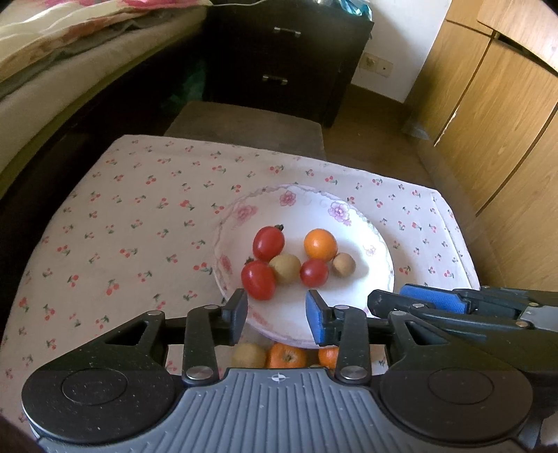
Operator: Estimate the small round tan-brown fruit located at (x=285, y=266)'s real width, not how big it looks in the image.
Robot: 2.7 cm
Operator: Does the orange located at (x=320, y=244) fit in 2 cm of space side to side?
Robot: nope
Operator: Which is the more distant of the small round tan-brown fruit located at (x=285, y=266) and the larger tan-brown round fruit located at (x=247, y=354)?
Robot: the small round tan-brown fruit
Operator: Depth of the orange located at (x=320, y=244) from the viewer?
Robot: 25.8 cm
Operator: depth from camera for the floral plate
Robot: 30.5 cm
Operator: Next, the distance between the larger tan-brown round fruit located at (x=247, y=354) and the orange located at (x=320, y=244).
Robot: 12.8 cm
